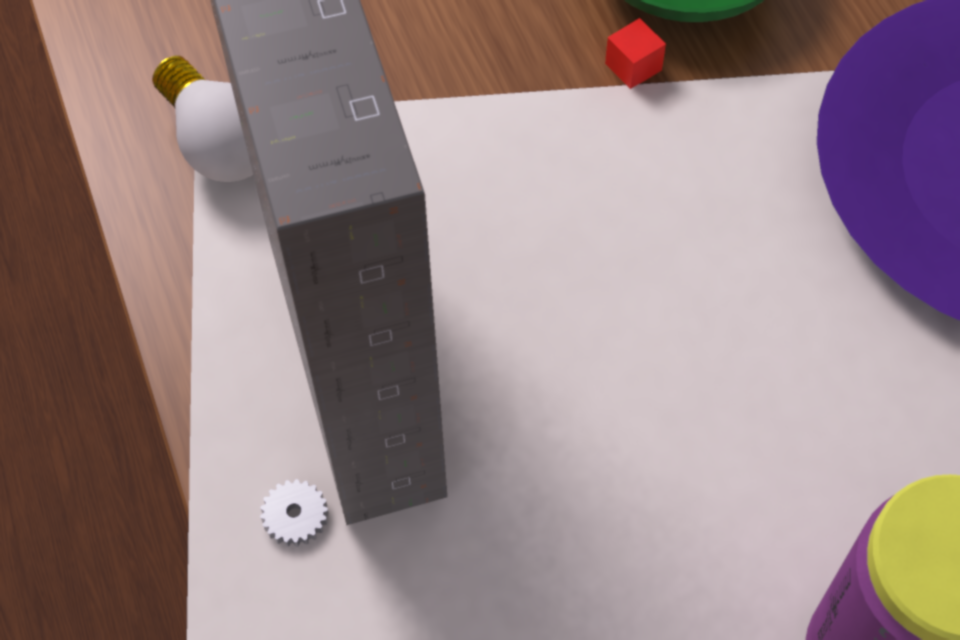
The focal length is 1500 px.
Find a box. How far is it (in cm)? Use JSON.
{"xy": [344, 240], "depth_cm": 56.2}
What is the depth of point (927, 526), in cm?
63.4
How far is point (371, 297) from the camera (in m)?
0.603
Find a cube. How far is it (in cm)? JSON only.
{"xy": [635, 53], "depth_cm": 91.7}
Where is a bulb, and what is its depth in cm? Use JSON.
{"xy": [204, 121], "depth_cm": 85.9}
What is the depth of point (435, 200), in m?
0.897
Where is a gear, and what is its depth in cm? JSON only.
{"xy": [299, 524], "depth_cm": 78.9}
